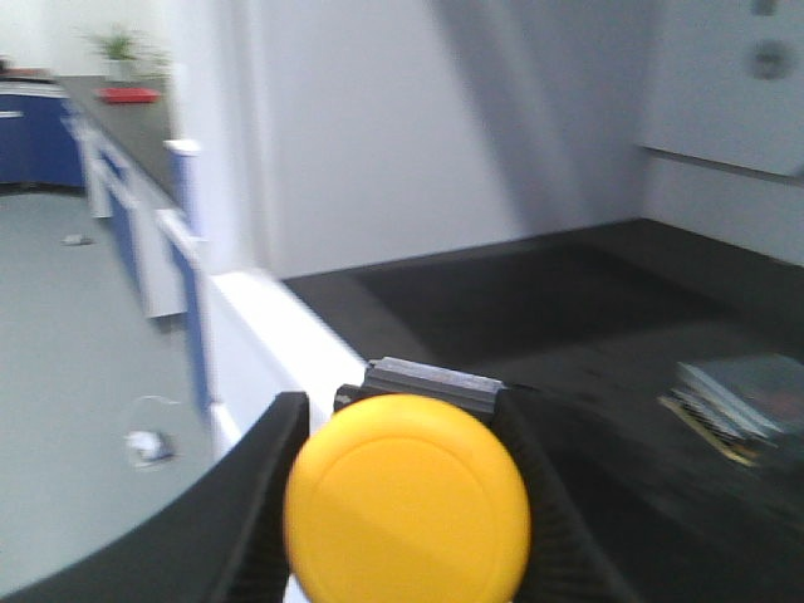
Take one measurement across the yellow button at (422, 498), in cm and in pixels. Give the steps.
True span ≈ 3.7 cm
Edge pixels: (285, 498), (526, 498)
Span in the image = 526 - 285 = 241 px
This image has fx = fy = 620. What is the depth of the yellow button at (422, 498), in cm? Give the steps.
Distance from the camera = focal length · true span / span in the image = 620 · 3.7 / 241 = 9.5 cm
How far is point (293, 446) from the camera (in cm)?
9.9
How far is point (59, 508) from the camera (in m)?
1.64
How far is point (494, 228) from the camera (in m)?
0.97
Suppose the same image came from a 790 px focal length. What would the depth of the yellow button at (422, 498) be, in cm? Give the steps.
Distance from the camera = focal length · true span / span in the image = 790 · 3.7 / 241 = 12.1 cm
